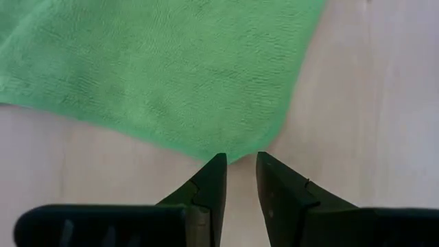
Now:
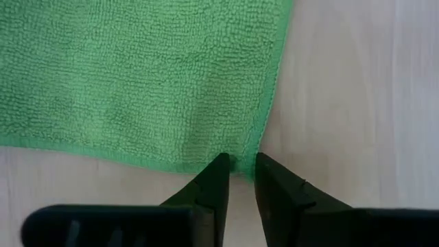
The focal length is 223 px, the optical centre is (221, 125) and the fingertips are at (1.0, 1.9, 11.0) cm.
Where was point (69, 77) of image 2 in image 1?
[124, 71]
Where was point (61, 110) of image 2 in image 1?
[114, 95]
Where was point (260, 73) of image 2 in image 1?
[278, 93]
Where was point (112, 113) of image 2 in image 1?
[153, 103]
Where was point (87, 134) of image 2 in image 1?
[131, 117]
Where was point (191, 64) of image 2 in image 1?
[224, 78]
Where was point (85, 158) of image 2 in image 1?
[127, 136]
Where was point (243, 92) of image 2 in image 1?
[263, 105]
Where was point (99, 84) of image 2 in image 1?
[147, 79]
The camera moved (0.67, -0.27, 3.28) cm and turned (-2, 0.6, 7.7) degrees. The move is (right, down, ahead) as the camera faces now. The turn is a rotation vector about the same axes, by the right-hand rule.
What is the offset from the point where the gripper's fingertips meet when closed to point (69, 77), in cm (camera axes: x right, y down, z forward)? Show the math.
Same point in image 1: (124, 71)
Lens distortion: small
Corrected for the turn = (124, 71) rotated by (2, -0.6, -7.7) degrees = (113, 76)
Shift in x = 113 - 69 = 44 px
Pixels from centre = 113 - 221 = -108 px
Depth = (focal length · move right - pixels from centre · move ahead) / shift = (223 · 0.67 - (-108) · 3.28) / 44 = (149.41 - (-354.24)) / 44 = 503.65 / 44 = 11.4 cm
Right of the camera = (x - centre x) · depth / focal length = (69 - 221) · 11.4 / 223 = -7.8 cm
Down from the camera = (y - centre y) · depth / focal length = (77 - 125) · 11.4 / 223 = -2.5 cm
From the fingertips = (right, down, depth) - fingertips = (-7.8, -2.5, 11.4) - (1.0, 1.9, 11.0) = (-8.8, -4.4, 0.4) cm
Is that point where the fingertips would close? no
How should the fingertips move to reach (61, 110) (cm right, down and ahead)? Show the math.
Same point in image 1: (114, 95)
Lens distortion: small
Corrected for the turn = (114, 95) rotated by (2, -0.6, -7.7) degrees = (107, 102)
Shift in x = 107 - 61 = 46 px
Pixels from centre = 107 - 221 = -114 px
Depth = (focal length · move right - pixels from centre · move ahead) / shift = (223 · 0.67 - (-114) · 3.28) / 46 = (149.41 - (-373.92)) / 46 = 523.33 / 46 = 11.4 cm
Right of the camera = (x - centre x) · depth / focal length = (61 - 221) · 11.4 / 223 = -8.2 cm
Down from the camera = (y - centre y) · depth / focal length = (110 - 125) · 11.4 / 223 = -0.8 cm
From the fingertips = (right, down, depth) - fingertips = (-8.2, -0.8, 11.4) - (1.0, 1.9, 11.0) = (-9.2, -2.7, 0.4) cm
Is that point where the fingertips would close? no
